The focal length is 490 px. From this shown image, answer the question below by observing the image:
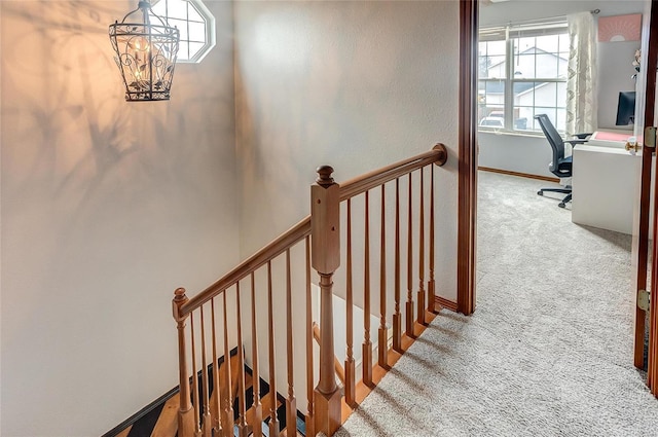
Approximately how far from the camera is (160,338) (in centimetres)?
397

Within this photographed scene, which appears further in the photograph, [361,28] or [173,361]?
[173,361]

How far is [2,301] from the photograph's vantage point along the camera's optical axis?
121 inches

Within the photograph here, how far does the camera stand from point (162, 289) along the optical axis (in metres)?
3.93

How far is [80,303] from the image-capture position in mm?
3441

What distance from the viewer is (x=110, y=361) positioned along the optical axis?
12.1ft

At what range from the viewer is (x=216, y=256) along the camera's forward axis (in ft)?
14.0

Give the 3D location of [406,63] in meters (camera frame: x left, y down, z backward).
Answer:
(-0.44, -0.87, -2.74)

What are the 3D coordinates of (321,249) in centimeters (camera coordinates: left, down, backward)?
(3, 11, -179)

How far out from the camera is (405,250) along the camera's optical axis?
300 centimetres

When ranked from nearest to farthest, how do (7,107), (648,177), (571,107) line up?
1. (648,177)
2. (7,107)
3. (571,107)

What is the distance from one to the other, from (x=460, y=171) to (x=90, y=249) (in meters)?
2.58

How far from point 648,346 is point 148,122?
335cm

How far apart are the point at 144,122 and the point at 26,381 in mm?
1937

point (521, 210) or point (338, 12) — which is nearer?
point (338, 12)

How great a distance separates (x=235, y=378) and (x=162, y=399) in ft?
2.33

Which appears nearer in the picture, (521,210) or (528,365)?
(528,365)

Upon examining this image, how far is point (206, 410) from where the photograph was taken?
2588mm

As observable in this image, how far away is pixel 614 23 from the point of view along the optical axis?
5.21 meters

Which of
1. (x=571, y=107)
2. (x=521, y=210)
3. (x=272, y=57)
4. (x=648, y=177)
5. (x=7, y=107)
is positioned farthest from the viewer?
(x=571, y=107)

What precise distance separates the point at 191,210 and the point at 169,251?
38 centimetres

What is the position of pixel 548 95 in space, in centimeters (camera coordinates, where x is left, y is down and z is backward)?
(-271, -153, -601)

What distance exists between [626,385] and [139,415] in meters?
3.49
